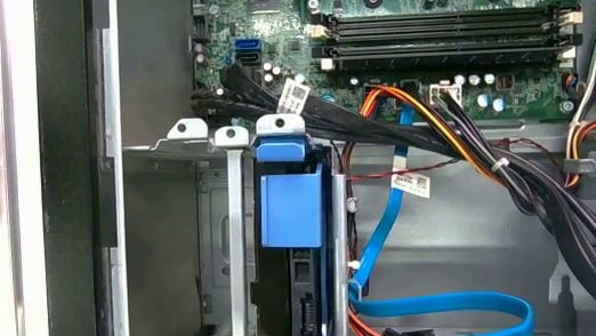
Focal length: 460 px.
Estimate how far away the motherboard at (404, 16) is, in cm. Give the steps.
Real size ≈ 23.4 cm
Edges: (194, 16), (573, 16)
Apparent size = 573 − 194 = 379 px
Distance = focal length × real size / apparent size = 460 × 23.4 / 379 = 28.4 cm
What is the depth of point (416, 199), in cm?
31.1
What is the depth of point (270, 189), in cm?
16.2
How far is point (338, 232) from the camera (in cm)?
17.2
